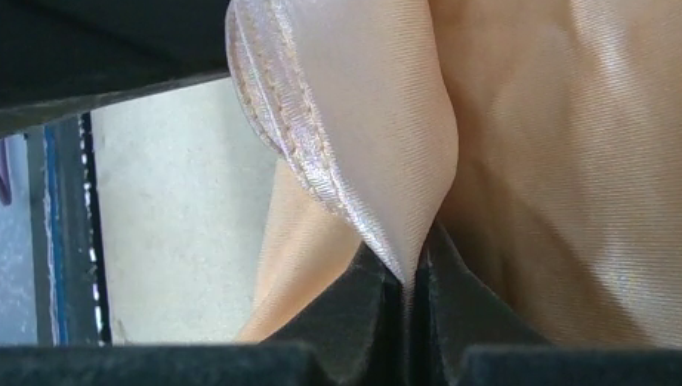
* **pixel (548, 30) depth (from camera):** 5.0 in
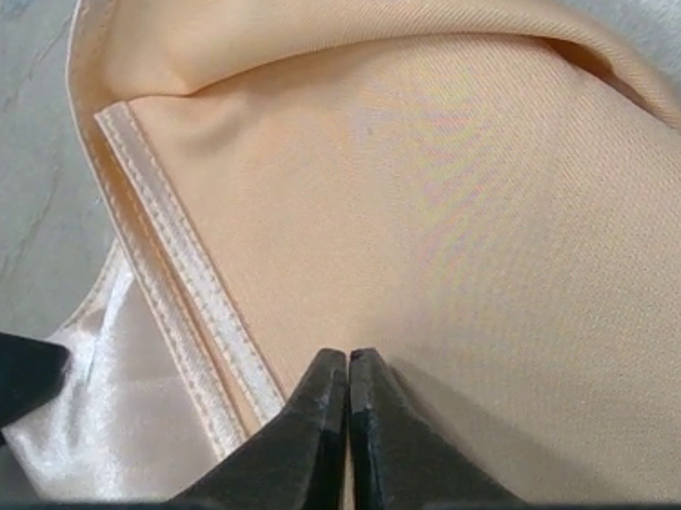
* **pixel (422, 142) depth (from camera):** 5.7 in
